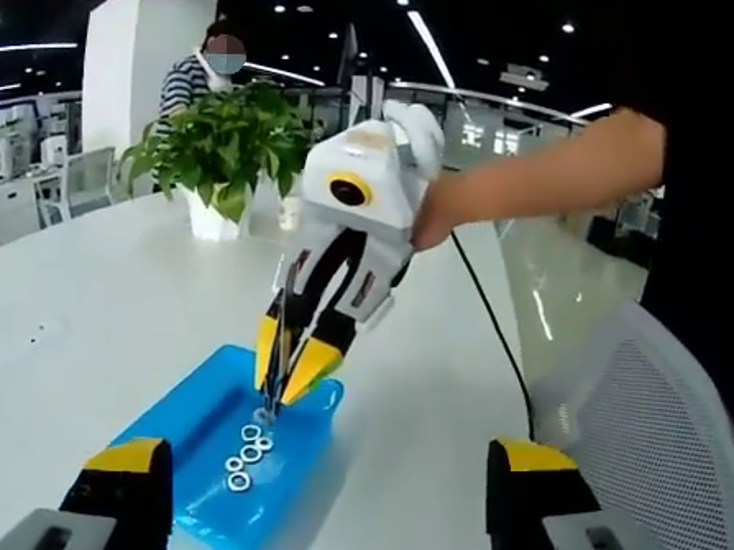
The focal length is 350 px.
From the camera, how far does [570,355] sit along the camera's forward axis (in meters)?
0.340

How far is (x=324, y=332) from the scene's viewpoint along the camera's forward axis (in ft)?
0.691

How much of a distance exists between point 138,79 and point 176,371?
3253 mm

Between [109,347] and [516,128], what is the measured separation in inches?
248.49

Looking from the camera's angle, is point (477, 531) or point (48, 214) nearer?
point (477, 531)

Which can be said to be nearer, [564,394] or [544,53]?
[564,394]

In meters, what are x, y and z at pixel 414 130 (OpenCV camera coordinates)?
(0.030, -0.085, 0.192)

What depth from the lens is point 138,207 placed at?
902 mm

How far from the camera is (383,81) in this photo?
561.1 centimetres

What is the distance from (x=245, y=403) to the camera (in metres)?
0.299

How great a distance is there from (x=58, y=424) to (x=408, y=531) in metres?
0.328

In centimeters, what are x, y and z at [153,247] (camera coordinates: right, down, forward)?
(-44.0, -6.2, 62.0)

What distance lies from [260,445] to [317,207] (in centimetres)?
19.7

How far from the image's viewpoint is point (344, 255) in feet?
0.834

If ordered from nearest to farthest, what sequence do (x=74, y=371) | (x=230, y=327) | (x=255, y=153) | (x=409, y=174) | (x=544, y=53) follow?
1. (x=409, y=174)
2. (x=74, y=371)
3. (x=230, y=327)
4. (x=255, y=153)
5. (x=544, y=53)

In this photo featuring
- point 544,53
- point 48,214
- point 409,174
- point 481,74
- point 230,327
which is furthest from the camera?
point 481,74

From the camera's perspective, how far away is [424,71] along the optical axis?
209.86 inches

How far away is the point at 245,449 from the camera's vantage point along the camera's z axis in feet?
0.810

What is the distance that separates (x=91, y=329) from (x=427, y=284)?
1.770 feet

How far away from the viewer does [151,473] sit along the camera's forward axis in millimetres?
68

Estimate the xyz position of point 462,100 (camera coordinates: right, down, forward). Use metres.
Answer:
(1.745, -3.046, 5.401)

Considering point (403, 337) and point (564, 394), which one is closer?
point (564, 394)

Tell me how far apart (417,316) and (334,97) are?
586.0cm
